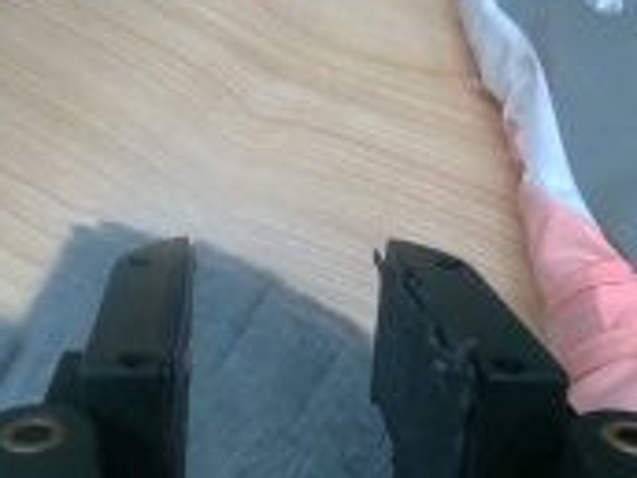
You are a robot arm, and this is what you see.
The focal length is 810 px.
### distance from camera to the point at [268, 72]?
9.3 in

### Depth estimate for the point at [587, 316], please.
6.5 in

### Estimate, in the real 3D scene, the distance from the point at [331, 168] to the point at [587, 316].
3.1 in

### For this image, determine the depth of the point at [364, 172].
8.5 in

